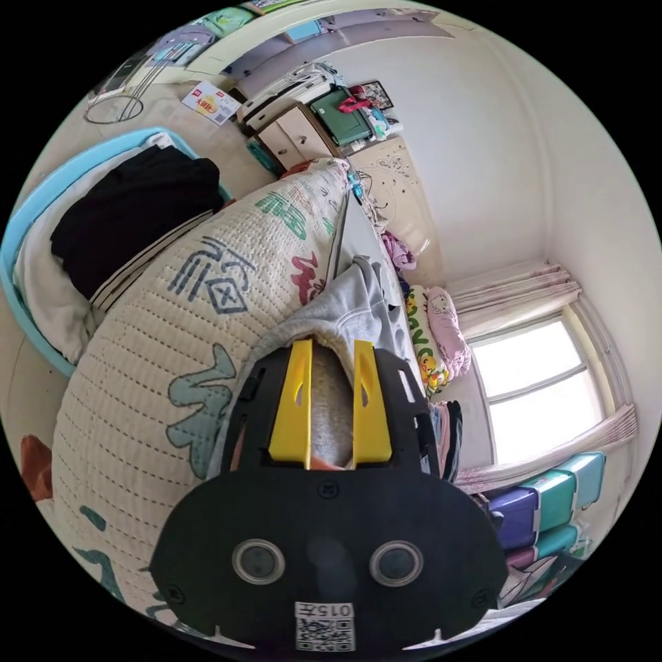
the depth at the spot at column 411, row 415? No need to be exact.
7 centimeters, roughly.
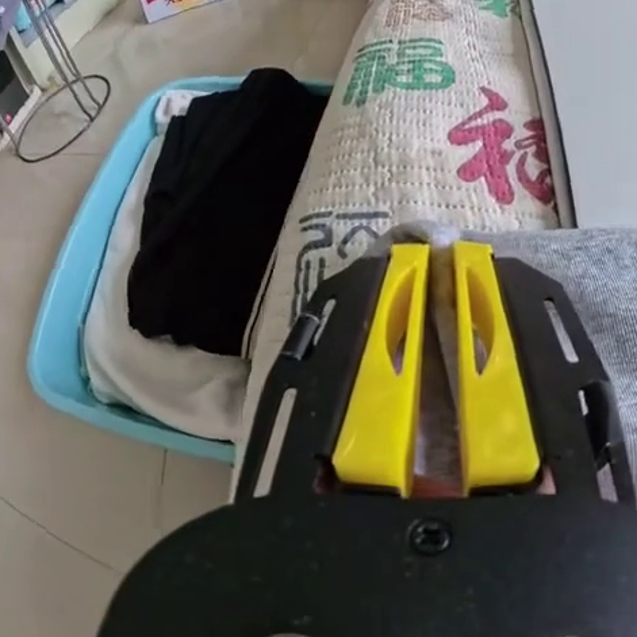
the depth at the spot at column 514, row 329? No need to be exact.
8 centimeters, roughly.
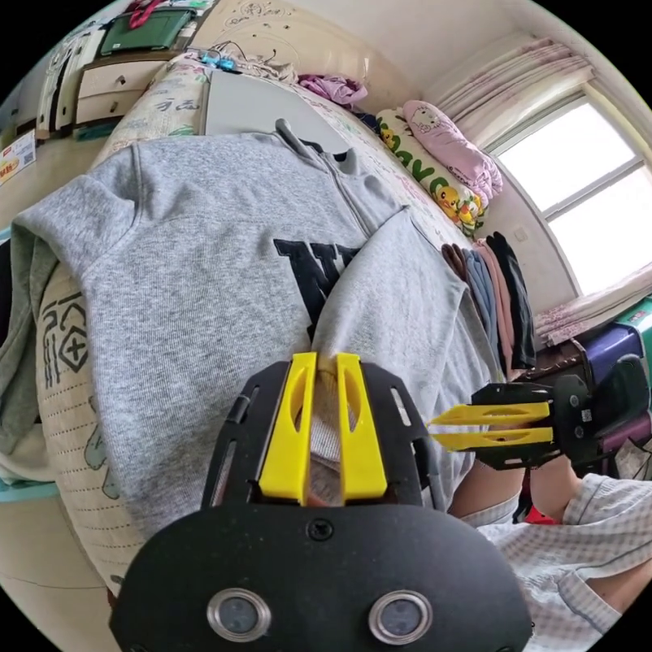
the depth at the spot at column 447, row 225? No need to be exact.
98 centimeters, roughly.
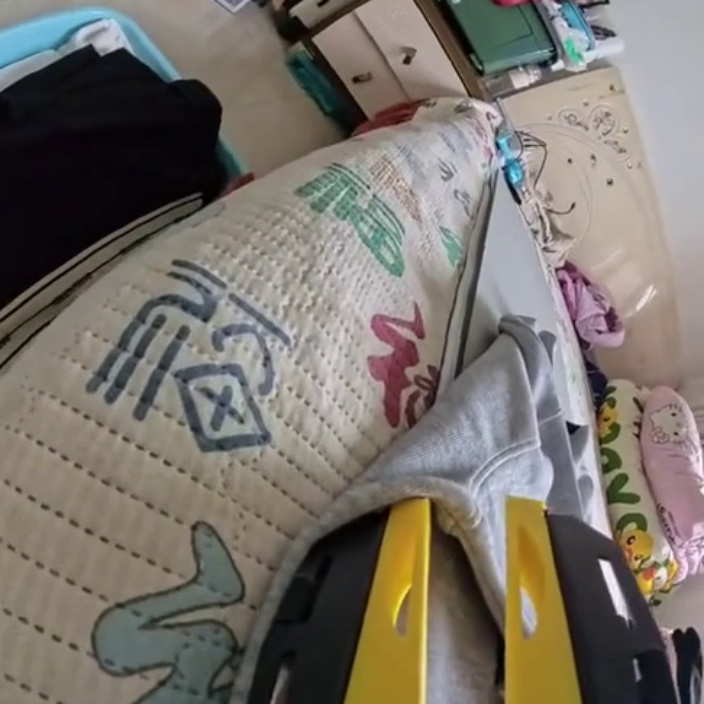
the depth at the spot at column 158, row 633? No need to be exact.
8 centimeters, roughly.
